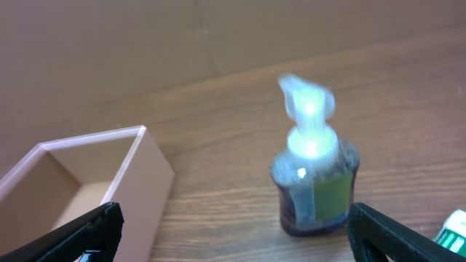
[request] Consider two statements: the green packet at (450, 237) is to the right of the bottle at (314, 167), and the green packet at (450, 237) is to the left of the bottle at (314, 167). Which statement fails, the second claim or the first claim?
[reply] The second claim.
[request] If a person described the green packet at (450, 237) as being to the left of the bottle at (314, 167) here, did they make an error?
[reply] Yes.
